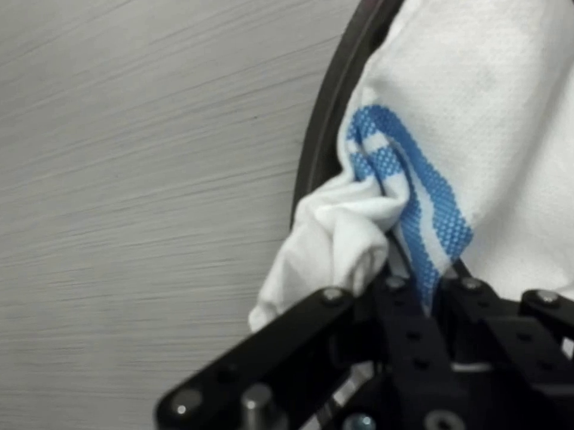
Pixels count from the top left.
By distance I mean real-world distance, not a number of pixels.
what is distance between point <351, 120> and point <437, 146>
Measured in 3D, the distance from point <351, 120> to point <437, 146> is 3.0 centimeters.
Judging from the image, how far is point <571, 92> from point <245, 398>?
Point <245, 398> lies at a distance from point <571, 92> of about 13.7 centimeters.
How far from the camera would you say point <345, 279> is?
The distance between the lens and point <345, 279> is 12.7 centimeters.
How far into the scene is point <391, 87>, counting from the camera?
The camera sees point <391, 87> at a depth of 13.9 centimeters.
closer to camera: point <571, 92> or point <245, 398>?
Of point <571, 92> and point <245, 398>, the lower depth value goes to point <245, 398>.
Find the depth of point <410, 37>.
Along the camera's viewing axis, point <410, 37> is 13.5 centimeters out.
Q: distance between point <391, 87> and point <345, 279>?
The direct distance between point <391, 87> and point <345, 279> works out to 6.3 centimeters.
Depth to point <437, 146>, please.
Along the camera's viewing axis, point <437, 146> is 13.7 centimeters out.
